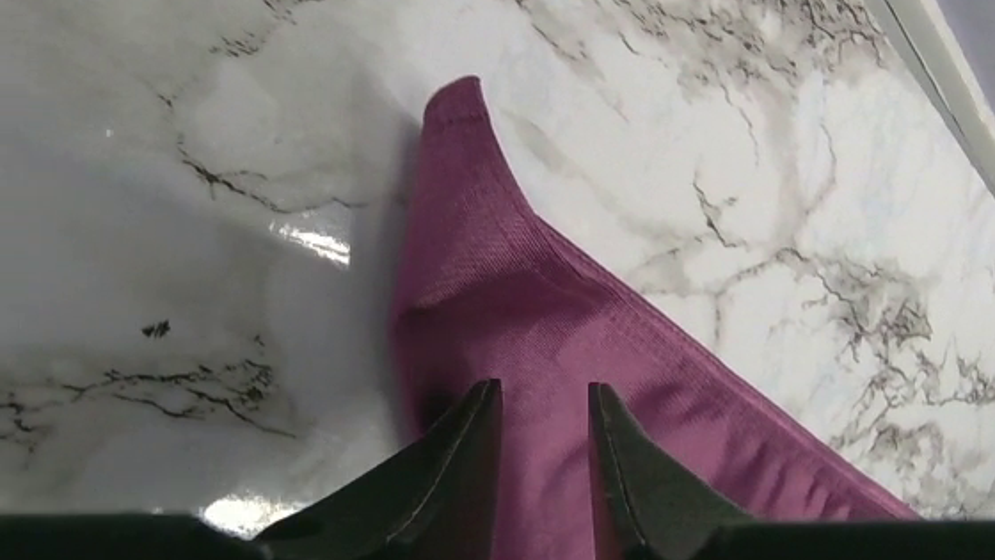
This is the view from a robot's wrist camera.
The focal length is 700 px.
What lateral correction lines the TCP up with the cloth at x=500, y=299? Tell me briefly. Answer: About 1.0 centimeters left, I think.
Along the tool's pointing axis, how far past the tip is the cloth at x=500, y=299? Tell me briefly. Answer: I'd say 2.2 centimeters.
